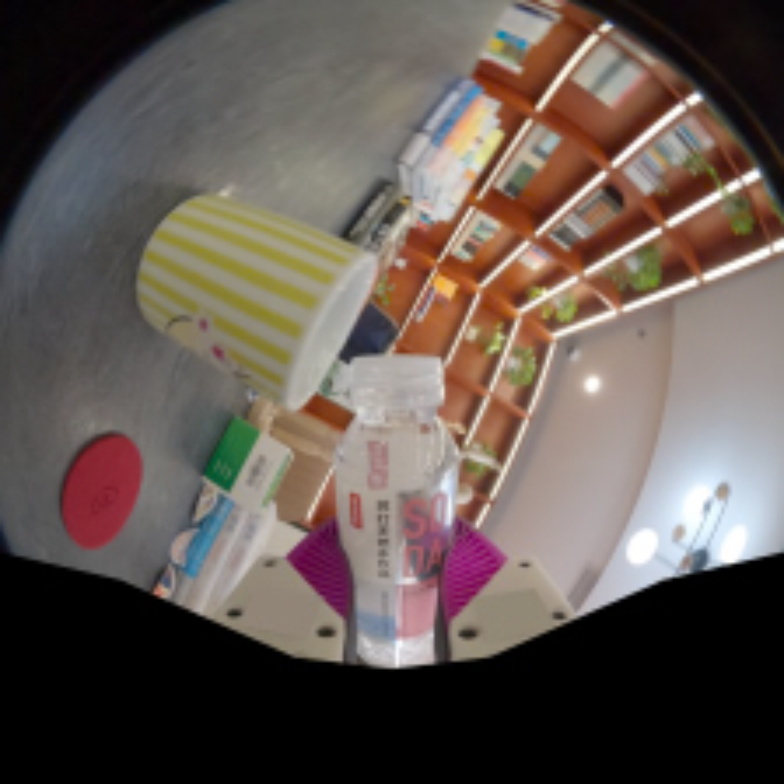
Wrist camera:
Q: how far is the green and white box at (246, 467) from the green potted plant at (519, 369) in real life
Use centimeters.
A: 244.3
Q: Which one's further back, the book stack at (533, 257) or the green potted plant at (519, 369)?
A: green potted plant
